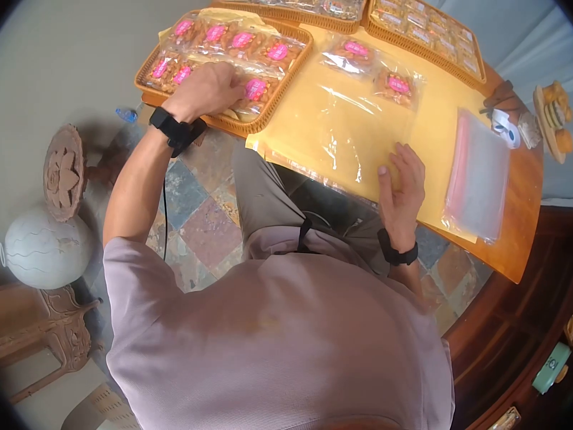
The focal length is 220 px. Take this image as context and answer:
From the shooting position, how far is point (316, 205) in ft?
3.679

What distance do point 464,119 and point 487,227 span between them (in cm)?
25.7

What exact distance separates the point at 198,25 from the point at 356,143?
0.433 metres

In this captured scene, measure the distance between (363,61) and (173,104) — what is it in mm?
340

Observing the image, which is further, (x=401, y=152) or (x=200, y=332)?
(x=401, y=152)

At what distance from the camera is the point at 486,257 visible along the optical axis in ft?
1.167

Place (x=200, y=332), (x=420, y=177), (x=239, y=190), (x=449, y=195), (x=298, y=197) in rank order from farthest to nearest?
(x=298, y=197) → (x=239, y=190) → (x=449, y=195) → (x=420, y=177) → (x=200, y=332)

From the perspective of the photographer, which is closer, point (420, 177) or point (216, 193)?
point (420, 177)

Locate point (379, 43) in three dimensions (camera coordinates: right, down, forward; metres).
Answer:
(0.210, -0.380, 0.348)

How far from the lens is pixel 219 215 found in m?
1.140

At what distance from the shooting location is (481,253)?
35.9 cm

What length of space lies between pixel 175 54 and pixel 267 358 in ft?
1.841

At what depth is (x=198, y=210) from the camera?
1146 millimetres

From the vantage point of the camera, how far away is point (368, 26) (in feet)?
1.070

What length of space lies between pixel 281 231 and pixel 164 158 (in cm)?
34.7

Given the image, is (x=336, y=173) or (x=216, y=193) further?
(x=216, y=193)

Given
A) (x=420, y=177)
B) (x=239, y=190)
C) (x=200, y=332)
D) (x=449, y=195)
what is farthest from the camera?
(x=239, y=190)

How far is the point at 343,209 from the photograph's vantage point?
1088 mm

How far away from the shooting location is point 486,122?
339mm

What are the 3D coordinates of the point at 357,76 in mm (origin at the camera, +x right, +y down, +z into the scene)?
(140, -270, 352)

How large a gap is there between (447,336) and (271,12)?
1.922 metres

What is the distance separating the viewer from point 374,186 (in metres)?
0.371

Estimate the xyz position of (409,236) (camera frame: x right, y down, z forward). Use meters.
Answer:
(0.214, 0.039, 0.340)
